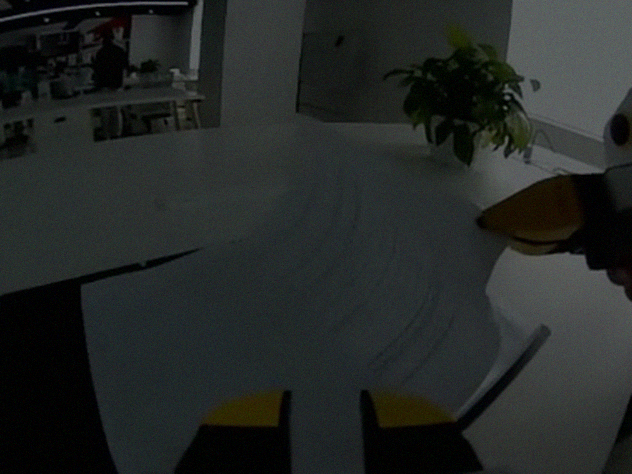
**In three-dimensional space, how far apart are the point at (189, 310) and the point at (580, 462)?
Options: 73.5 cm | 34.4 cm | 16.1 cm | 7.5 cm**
34.4 cm

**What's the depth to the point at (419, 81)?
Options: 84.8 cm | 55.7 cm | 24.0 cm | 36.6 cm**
84.8 cm

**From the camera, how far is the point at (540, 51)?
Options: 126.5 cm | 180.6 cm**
180.6 cm

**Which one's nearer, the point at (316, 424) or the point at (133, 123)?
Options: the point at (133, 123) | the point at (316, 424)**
the point at (316, 424)

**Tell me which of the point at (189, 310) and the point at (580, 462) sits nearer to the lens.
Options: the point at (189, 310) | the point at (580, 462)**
the point at (580, 462)

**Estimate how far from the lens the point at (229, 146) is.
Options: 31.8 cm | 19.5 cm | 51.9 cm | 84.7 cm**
84.7 cm

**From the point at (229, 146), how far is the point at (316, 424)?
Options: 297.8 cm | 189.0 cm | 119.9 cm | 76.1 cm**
76.1 cm

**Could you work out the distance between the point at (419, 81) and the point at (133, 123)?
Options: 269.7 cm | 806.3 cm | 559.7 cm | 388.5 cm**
388.5 cm

